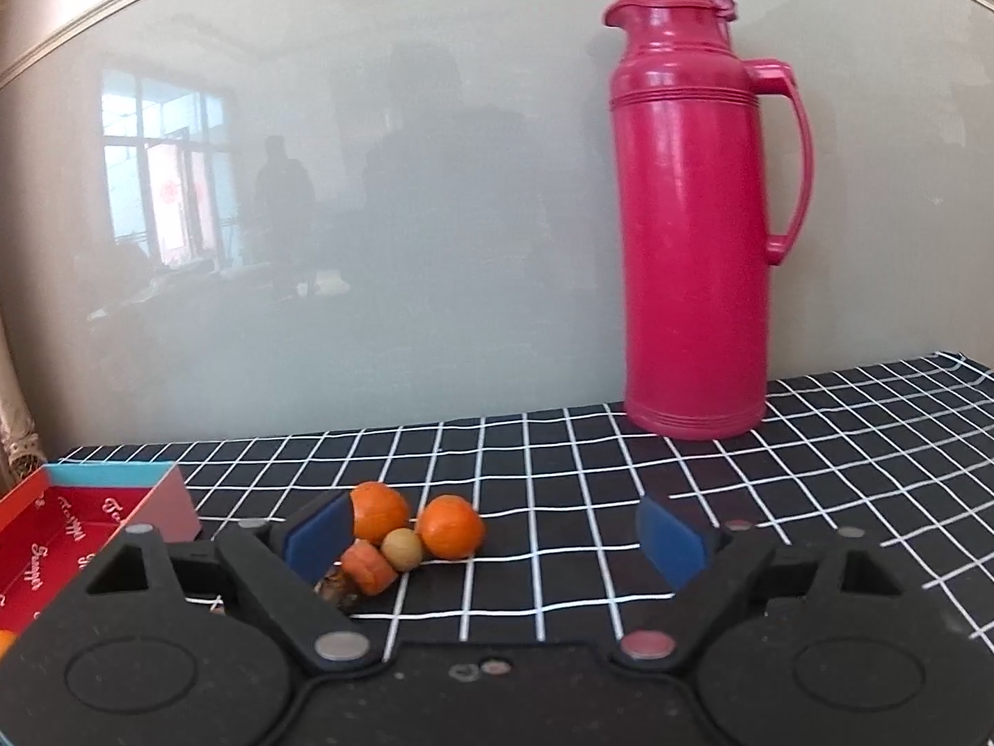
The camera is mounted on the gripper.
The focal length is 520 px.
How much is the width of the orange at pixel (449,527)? 3.6 centimeters
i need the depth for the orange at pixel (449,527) 29.3 centimeters
